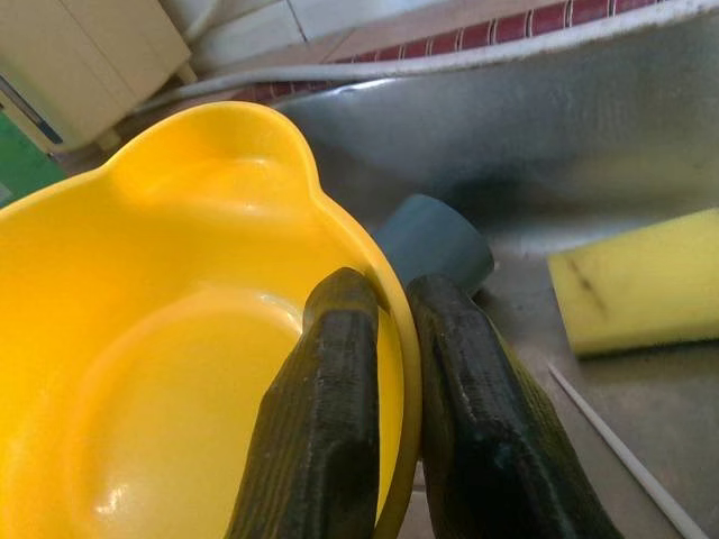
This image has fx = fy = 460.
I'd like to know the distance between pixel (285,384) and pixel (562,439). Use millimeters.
38 millimeters
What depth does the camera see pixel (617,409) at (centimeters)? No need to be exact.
23 centimeters
